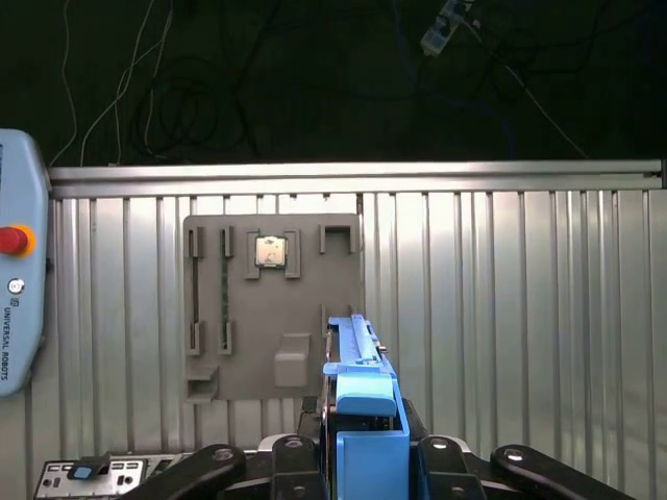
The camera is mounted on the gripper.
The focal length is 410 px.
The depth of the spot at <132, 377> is 48 cm.
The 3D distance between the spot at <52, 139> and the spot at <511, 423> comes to 148 cm.
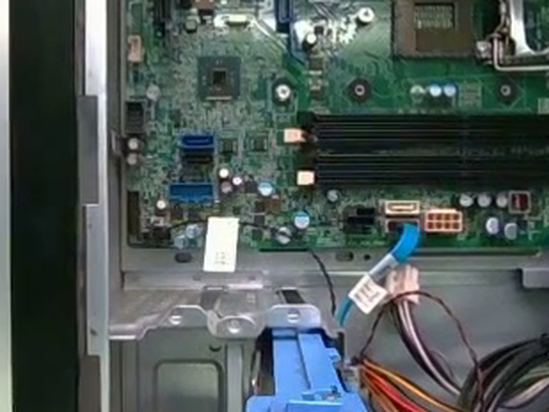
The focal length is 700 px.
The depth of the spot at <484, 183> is 36 cm.
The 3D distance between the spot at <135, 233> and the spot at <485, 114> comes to 19 cm.
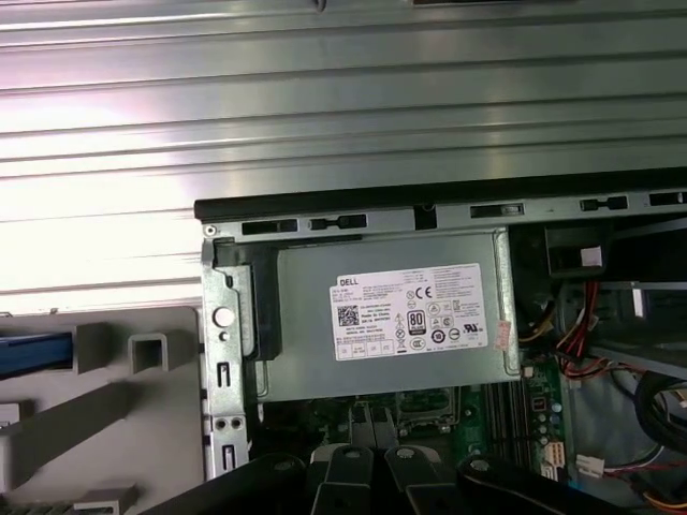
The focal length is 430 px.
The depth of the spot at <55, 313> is 37 cm.
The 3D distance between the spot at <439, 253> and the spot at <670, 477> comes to 33 cm.
